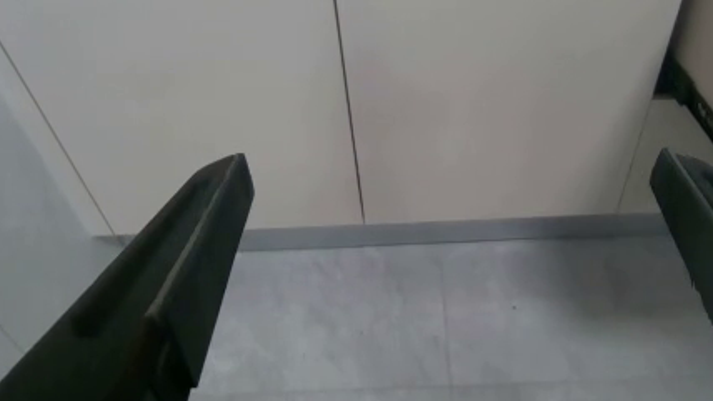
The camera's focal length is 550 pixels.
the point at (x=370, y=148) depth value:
31.2 inches
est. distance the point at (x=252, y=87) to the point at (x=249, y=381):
17.3 inches
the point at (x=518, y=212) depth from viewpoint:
34.2 inches
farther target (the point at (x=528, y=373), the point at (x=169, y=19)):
the point at (x=528, y=373)
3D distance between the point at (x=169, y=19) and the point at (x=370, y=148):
12.2 inches
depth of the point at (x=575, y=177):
31.9 inches
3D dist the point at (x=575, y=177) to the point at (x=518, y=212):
4.3 inches
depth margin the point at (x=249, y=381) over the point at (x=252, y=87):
4.4 inches
